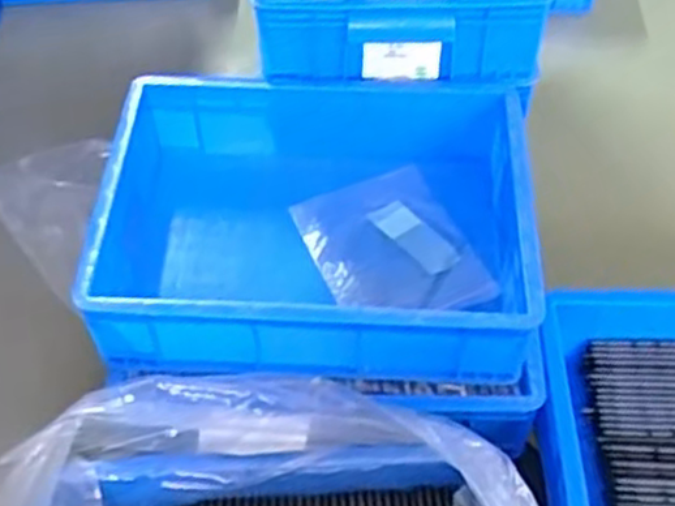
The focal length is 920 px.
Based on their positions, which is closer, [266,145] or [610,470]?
[610,470]

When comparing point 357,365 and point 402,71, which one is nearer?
point 357,365

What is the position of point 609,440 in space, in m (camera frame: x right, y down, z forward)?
(0.269, 0.185, 0.922)

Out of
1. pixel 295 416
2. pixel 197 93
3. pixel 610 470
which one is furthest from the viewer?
pixel 197 93

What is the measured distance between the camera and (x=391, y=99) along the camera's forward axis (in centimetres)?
102.5

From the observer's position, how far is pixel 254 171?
1.049 m

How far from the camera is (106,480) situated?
2.654 ft

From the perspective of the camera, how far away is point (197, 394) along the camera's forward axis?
80.2cm

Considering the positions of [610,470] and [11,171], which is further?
[11,171]

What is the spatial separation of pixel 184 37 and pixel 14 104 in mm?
276

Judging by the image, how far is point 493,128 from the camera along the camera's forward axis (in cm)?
101.6

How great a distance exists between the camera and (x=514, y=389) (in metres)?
0.876

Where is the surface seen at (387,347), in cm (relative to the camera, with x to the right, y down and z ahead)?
(4.6, 8.6, 84.1)

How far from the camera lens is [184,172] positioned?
1.029m

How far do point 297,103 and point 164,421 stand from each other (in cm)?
39.8

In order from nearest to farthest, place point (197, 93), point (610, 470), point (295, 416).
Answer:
point (295, 416)
point (610, 470)
point (197, 93)

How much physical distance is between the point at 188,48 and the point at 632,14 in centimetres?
72.4

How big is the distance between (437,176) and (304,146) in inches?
6.12

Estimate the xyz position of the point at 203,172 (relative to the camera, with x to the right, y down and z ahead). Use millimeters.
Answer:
(-150, -90, 1034)

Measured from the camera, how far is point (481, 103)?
1005 millimetres

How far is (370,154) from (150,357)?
0.357m

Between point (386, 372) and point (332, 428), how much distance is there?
0.087 meters

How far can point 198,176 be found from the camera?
103.4cm
